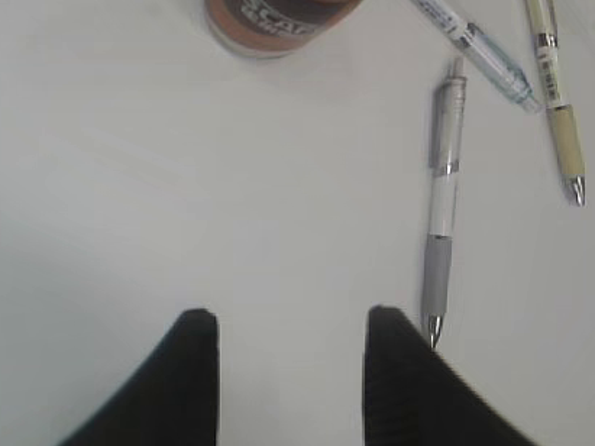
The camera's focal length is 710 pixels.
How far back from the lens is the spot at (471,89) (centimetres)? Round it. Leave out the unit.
38

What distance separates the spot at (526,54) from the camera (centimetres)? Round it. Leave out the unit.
40

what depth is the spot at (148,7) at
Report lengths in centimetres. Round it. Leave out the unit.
32

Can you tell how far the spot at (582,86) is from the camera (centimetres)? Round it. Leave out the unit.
41

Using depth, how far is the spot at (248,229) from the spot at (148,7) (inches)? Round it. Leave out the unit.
4

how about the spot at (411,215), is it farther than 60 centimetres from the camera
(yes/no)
No

